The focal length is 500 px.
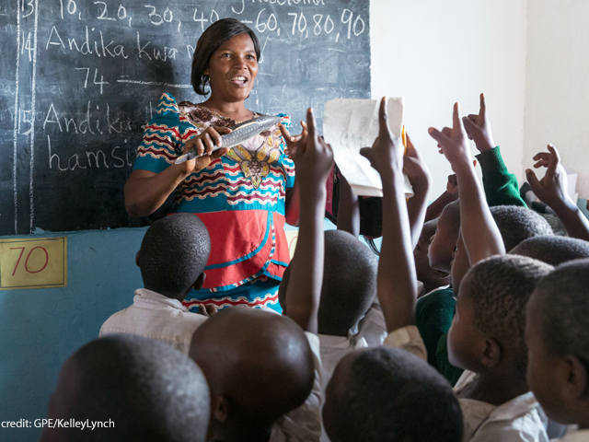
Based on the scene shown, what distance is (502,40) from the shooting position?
118 inches

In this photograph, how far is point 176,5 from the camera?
2.21 meters

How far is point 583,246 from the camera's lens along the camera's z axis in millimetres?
1000

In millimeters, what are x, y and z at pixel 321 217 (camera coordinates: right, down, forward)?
(56, -7, 1037)

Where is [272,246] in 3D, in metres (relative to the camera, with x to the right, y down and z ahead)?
(-0.08, 0.10, 1.93)

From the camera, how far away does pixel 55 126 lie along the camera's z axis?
203 cm

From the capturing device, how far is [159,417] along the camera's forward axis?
0.56 metres

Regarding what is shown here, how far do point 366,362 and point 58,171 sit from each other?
1794mm

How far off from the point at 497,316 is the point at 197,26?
75.9 inches

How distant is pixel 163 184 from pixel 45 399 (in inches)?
43.0

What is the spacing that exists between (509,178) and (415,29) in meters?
1.55

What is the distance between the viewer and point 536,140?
3035 millimetres

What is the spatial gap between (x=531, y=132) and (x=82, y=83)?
8.25 feet

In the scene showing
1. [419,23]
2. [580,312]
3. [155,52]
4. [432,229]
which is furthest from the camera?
[419,23]

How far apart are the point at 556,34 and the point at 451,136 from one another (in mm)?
2195

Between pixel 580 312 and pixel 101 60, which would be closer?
pixel 580 312

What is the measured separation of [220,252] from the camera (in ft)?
6.00

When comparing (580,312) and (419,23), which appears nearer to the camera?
(580,312)

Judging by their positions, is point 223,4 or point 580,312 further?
point 223,4

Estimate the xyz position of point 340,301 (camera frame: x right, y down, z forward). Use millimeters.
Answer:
(101, 174, 1090)

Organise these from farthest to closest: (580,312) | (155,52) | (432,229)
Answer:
(155,52) → (432,229) → (580,312)

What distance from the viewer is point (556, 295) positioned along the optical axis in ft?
2.08

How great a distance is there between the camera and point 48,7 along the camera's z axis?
2009 millimetres
